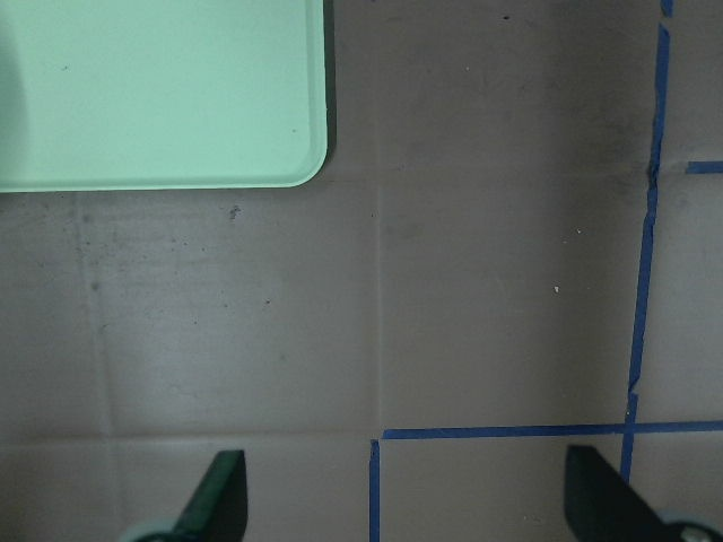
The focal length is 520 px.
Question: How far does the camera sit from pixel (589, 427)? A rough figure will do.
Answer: 19 inches

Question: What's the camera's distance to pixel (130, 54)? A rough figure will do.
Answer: 16 inches

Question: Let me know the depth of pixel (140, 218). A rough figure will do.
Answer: 17 inches

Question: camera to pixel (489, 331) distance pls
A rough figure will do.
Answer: 18 inches

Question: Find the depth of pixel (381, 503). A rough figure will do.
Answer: 19 inches

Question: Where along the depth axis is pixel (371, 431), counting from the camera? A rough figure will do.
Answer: 19 inches

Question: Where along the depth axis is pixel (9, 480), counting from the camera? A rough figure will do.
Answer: 19 inches

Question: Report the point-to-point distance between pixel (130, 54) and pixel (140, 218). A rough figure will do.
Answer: 5 inches

